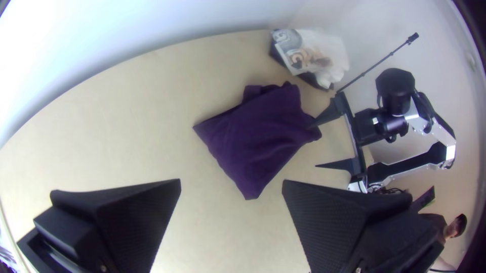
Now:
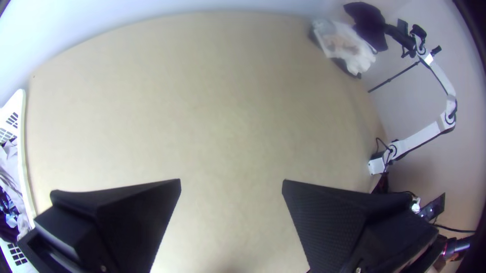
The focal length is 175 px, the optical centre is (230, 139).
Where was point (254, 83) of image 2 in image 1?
[205, 148]
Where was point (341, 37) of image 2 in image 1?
[308, 49]
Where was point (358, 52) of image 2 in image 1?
[329, 63]
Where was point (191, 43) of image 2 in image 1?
[126, 110]
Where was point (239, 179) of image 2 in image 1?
[205, 259]
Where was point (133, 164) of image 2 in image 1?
hidden
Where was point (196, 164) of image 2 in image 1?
[161, 255]
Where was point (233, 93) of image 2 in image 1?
[182, 170]
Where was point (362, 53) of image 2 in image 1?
[333, 63]
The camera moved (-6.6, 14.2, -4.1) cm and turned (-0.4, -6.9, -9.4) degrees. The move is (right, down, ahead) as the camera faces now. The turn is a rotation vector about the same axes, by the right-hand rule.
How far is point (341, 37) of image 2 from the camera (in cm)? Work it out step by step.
In image 1: (308, 49)
Lens distortion: too large to triangulate
Estimated depth ≈ 47.4 cm
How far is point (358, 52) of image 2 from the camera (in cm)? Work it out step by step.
In image 1: (329, 63)
Lens distortion: too large to triangulate
Estimated depth ≈ 48.9 cm
